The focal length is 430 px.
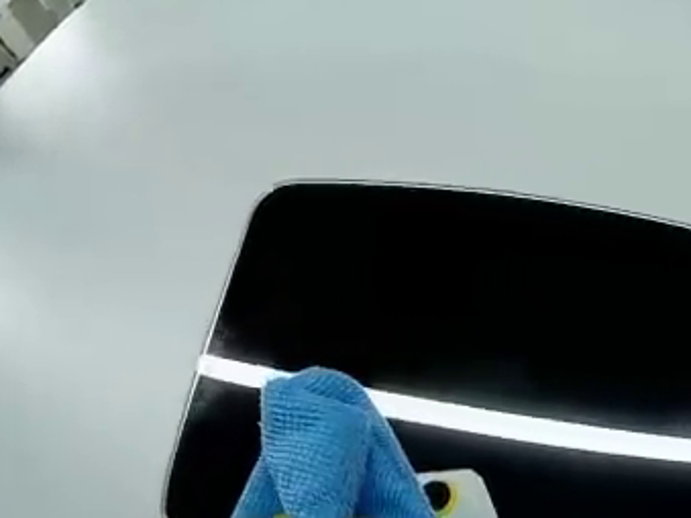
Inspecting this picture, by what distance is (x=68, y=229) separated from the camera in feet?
0.78

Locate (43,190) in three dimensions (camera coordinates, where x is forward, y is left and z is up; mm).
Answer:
(274, 232, 64)

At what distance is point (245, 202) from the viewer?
0.21 meters

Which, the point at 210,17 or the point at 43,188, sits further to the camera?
the point at 210,17

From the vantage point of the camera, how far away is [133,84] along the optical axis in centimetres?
32.4

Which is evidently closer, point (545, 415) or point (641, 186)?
point (545, 415)

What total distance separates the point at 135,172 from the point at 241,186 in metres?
0.09

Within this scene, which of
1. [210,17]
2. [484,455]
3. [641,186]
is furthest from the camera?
[210,17]

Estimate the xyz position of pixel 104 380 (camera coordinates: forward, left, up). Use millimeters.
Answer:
(171, 112, -54)

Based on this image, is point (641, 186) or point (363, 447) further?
point (641, 186)

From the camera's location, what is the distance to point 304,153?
0.22 metres

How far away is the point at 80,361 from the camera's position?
0.589 ft

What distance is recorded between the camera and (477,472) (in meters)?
0.12

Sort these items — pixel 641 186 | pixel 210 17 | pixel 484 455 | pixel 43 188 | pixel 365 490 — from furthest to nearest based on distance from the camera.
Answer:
1. pixel 210 17
2. pixel 43 188
3. pixel 641 186
4. pixel 484 455
5. pixel 365 490

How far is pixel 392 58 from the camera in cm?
25.6

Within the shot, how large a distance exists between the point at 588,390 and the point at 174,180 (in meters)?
0.23

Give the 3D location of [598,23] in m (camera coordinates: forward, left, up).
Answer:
(0.256, -0.200, 0.192)

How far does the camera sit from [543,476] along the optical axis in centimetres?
11.4

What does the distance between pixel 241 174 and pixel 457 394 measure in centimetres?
15.5

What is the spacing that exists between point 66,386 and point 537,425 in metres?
0.21

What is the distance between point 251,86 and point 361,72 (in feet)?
0.24

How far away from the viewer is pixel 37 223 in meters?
0.25

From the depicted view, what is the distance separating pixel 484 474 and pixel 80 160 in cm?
32.9
